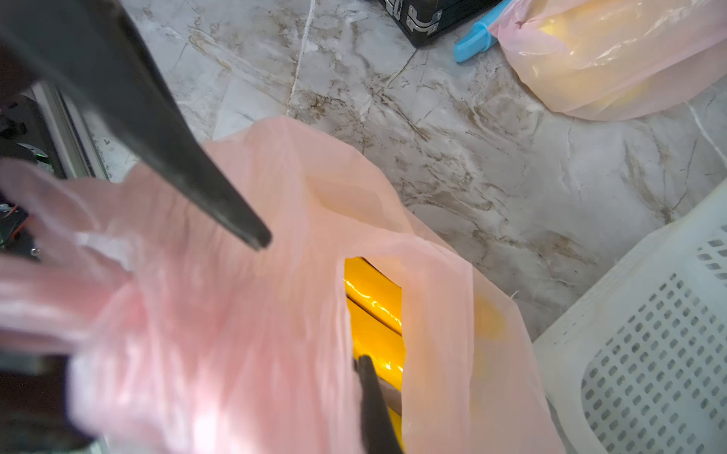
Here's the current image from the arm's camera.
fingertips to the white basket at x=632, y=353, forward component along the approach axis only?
roughly 4.1 inches
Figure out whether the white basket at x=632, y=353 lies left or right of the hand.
right
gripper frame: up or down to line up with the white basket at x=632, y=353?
down
